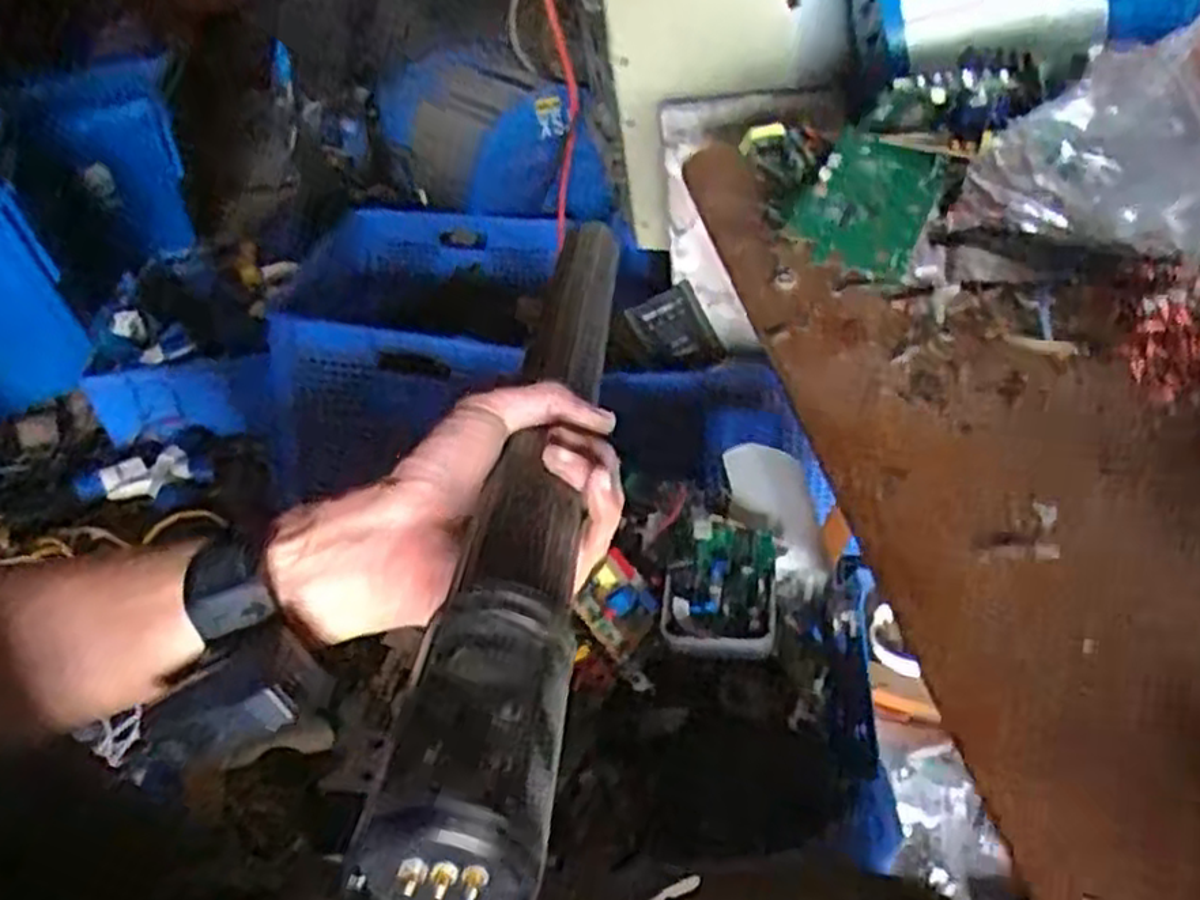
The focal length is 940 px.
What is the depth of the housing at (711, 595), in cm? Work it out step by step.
Opposite edges: (716, 515), (716, 658)
Actual span ≈ 11.9 cm
Apparent span = 658 - 515 = 143 px
Distance from the camera = focal length × actual span / apparent span = 940 × 11.9 / 143 = 78.2 cm
